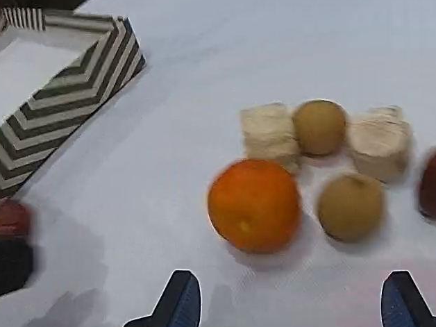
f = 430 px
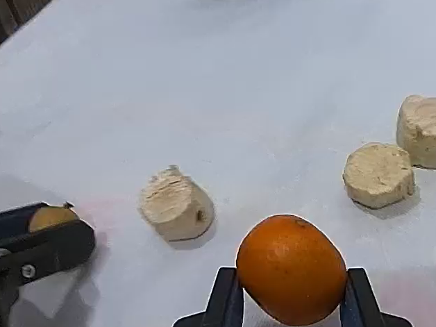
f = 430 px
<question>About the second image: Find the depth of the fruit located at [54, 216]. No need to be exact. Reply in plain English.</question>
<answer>The camera depth at the fruit located at [54, 216] is 17 cm.</answer>
